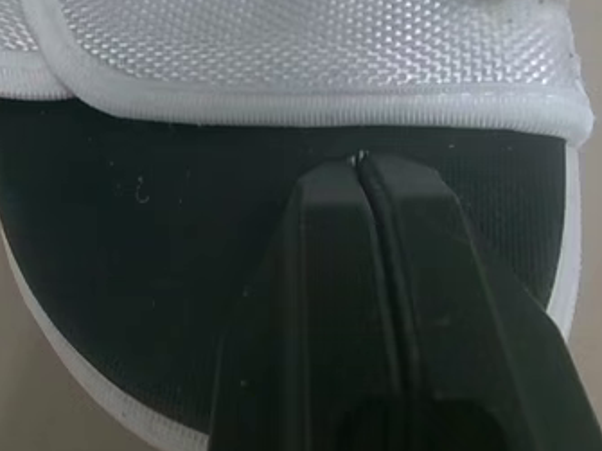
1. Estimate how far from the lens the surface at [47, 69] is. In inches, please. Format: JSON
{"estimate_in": 4.5}
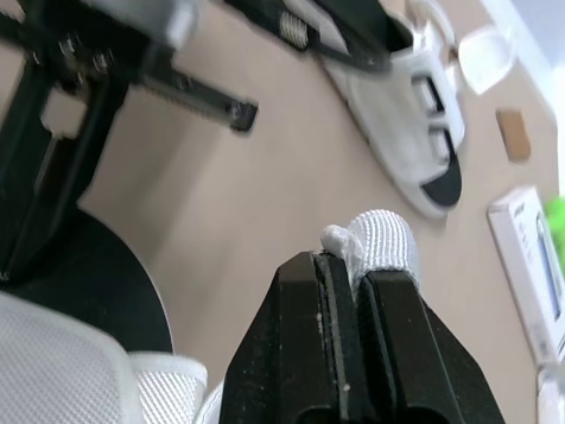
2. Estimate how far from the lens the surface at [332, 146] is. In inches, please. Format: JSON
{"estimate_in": 11.8}
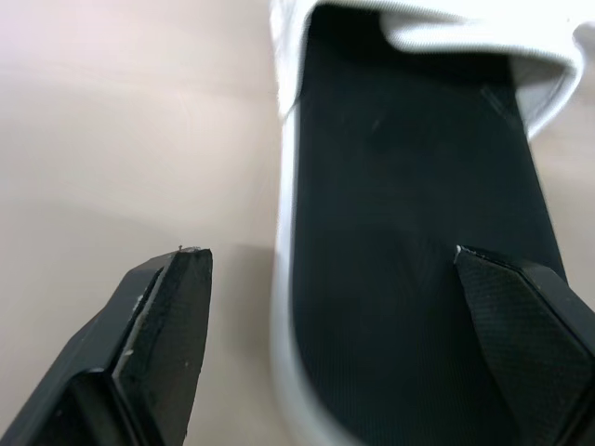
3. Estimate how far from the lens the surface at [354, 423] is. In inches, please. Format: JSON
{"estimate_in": 3.2}
